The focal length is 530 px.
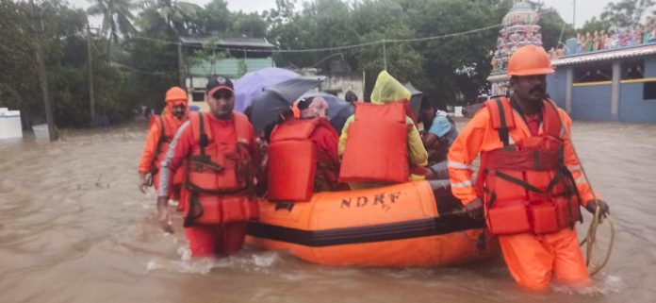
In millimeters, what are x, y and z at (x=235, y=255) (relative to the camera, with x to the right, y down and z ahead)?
(-747, 834, 4289)

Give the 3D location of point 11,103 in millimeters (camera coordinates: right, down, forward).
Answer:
(-14243, -2165, 24016)

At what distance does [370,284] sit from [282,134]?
1.40 metres

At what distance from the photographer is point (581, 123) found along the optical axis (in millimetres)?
20562

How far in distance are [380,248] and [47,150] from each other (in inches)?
556

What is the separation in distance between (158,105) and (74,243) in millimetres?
28548

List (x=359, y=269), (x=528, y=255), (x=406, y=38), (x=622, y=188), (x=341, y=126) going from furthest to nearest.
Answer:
(x=406, y=38)
(x=622, y=188)
(x=341, y=126)
(x=359, y=269)
(x=528, y=255)

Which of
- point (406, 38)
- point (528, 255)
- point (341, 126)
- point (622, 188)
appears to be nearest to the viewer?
point (528, 255)

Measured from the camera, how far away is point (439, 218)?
3650mm

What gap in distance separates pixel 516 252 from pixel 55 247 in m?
4.11

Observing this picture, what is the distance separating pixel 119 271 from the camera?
4207 millimetres

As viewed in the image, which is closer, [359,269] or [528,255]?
[528,255]

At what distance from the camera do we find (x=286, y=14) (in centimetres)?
3816

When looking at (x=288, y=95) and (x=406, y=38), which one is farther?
(x=406, y=38)

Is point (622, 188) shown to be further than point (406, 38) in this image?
No

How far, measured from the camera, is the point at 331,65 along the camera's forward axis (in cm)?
3366

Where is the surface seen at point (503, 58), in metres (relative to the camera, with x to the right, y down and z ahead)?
(8.11, -4.26, 24.61)

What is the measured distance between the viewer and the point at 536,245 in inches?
123

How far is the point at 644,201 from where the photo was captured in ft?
20.7

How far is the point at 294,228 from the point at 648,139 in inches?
488

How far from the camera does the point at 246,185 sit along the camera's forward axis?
3.94 metres

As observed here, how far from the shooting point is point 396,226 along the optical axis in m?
3.71

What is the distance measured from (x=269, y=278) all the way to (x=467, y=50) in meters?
29.8
